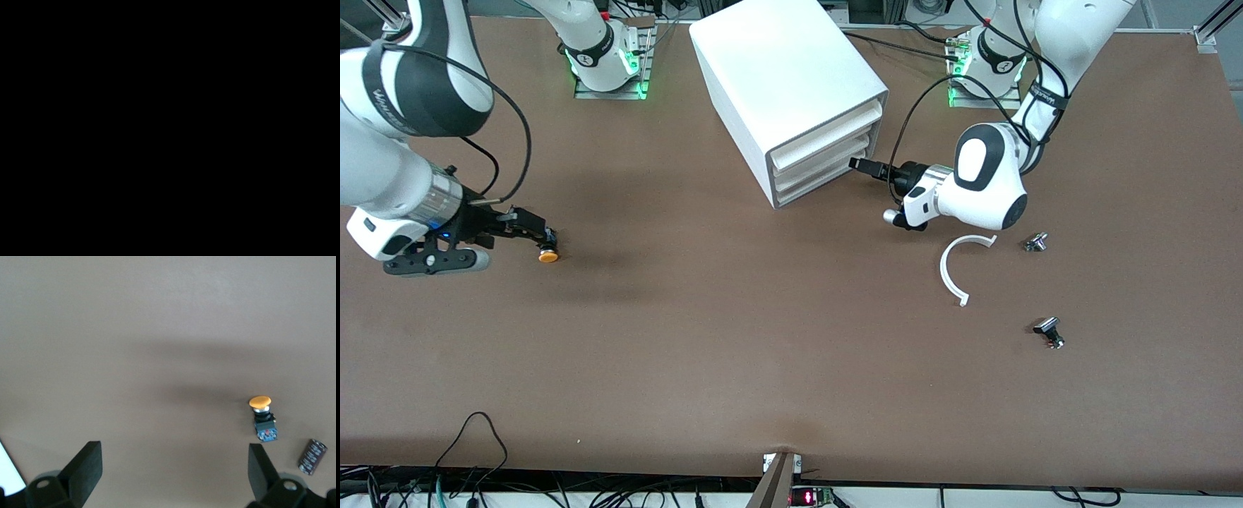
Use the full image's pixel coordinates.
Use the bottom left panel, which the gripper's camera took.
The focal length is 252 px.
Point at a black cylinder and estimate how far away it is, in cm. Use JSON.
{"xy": [314, 456], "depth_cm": 46.2}
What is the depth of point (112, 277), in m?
0.454
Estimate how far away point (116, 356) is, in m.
0.480
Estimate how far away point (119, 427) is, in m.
0.507
